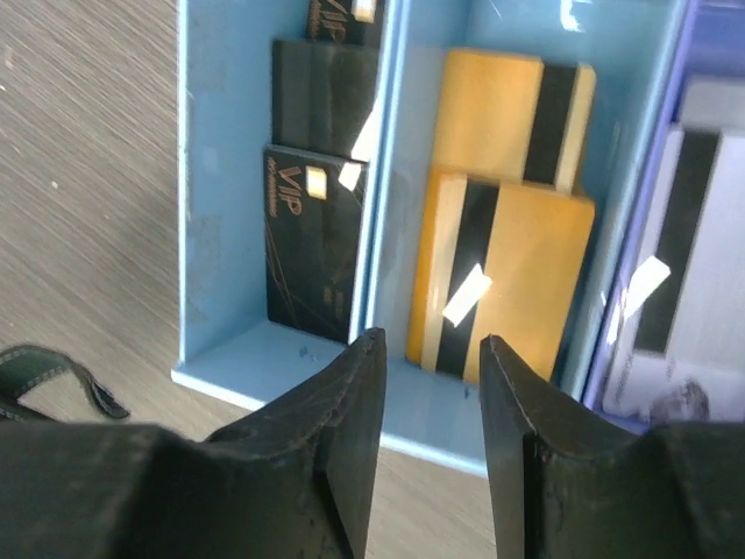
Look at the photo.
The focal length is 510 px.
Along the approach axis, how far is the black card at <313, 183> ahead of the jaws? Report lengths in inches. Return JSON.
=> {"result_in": 3.2}
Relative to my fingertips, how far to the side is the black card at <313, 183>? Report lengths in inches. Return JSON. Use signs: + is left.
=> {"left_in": 2.0}
